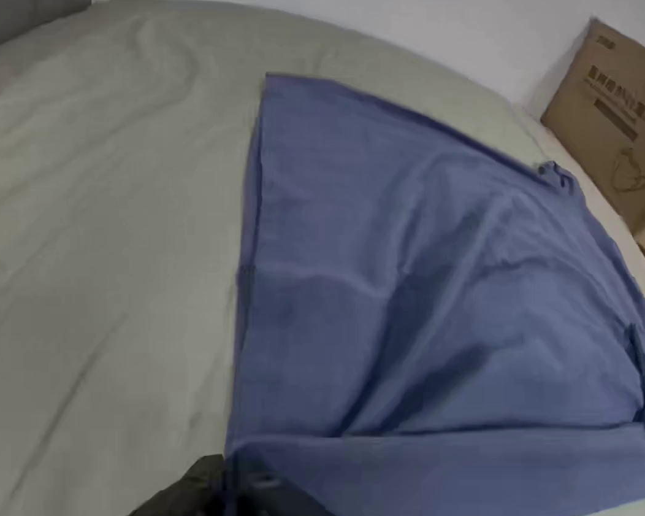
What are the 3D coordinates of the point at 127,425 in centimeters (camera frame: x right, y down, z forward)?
(-8.0, 7.0, 11.8)

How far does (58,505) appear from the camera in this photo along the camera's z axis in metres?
0.085

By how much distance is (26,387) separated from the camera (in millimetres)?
108

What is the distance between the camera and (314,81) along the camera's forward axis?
41.6 centimetres

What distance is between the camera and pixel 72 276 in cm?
15.0

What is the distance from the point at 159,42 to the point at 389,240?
0.453 metres

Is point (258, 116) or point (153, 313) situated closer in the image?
point (153, 313)

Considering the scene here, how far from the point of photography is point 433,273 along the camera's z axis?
24.4cm

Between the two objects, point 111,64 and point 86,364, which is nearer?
point 86,364

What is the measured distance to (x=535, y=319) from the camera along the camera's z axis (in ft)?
0.810

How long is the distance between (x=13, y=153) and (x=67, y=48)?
312 mm

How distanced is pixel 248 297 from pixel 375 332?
76 mm

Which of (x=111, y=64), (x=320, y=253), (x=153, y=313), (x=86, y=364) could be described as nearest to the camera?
(x=86, y=364)

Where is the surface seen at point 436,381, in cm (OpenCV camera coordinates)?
(6.9, 6.8, 19.0)

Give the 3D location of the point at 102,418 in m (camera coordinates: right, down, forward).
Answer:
(-0.092, 0.067, 0.115)

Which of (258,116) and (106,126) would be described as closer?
(106,126)

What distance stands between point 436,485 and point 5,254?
274 mm

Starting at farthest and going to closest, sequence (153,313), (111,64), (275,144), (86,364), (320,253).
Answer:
1. (111,64)
2. (275,144)
3. (320,253)
4. (153,313)
5. (86,364)

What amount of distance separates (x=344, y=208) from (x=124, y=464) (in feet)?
0.688

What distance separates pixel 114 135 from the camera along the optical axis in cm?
23.6

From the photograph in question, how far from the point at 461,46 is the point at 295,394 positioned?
1.177 metres

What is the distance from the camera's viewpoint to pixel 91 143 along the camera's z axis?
222 mm

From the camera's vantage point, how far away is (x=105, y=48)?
37.6cm
